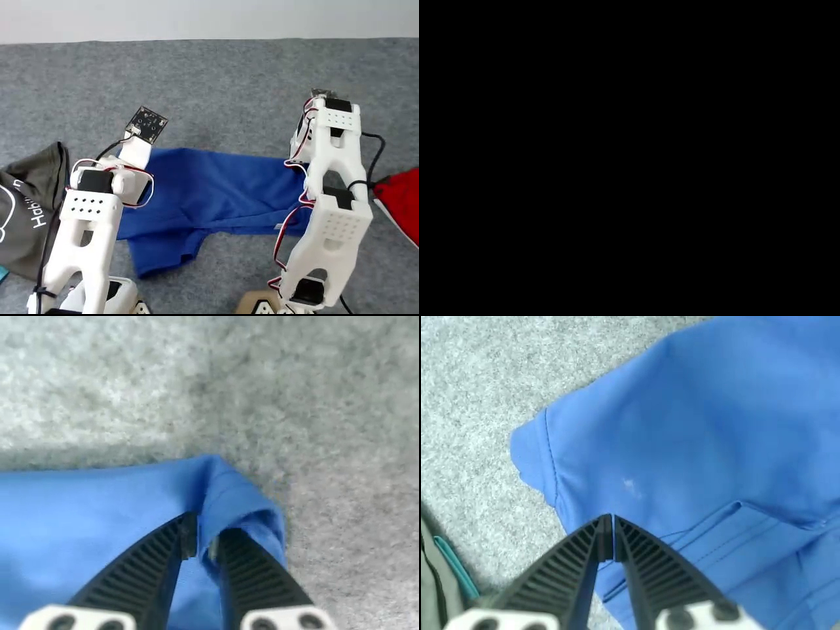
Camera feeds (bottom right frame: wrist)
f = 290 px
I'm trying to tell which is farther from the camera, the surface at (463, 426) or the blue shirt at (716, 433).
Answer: The surface at (463, 426)
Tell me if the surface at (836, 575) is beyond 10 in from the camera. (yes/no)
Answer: No
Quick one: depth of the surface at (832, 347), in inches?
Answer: 6.8 in
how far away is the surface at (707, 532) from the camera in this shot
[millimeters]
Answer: 174 mm
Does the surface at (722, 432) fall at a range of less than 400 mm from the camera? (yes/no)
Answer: Yes
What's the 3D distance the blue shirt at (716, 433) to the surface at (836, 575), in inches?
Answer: 4.1 in
